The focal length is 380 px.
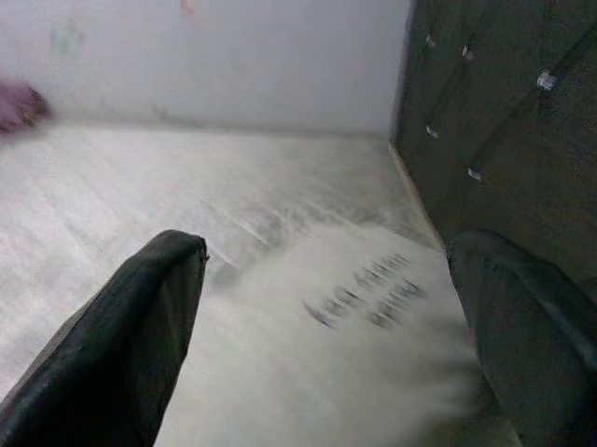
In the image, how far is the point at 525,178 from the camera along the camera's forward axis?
1.528 feet

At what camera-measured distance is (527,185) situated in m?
0.46

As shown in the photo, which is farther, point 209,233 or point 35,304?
point 209,233

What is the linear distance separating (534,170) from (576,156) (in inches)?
2.59

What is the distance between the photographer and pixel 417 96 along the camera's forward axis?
951 mm

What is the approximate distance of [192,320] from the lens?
3.72 inches

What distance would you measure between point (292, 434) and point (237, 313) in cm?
13.4

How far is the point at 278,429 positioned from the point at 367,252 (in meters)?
0.24

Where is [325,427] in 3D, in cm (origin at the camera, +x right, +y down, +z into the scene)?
(2.0, 15.7, 28.5)

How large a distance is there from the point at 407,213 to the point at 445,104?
24.4cm

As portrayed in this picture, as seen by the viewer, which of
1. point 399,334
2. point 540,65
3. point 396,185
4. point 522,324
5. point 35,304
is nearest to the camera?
point 522,324

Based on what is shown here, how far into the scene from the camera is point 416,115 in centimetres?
95.2

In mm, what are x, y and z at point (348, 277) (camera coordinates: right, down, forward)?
(55, 64, 418)

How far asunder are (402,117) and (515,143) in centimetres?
63.3

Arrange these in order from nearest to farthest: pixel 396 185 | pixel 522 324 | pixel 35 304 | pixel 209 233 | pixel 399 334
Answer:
pixel 522 324 < pixel 399 334 < pixel 35 304 < pixel 209 233 < pixel 396 185

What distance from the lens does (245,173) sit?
1.01 meters

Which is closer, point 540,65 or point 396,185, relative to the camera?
point 540,65

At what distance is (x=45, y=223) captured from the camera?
793 mm

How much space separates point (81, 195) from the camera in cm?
89.9

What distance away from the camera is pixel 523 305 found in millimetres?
71

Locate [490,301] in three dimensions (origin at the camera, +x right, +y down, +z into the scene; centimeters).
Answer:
(4.2, 1.8, 8.4)

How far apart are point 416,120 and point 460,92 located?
0.873ft

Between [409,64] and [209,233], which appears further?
[409,64]
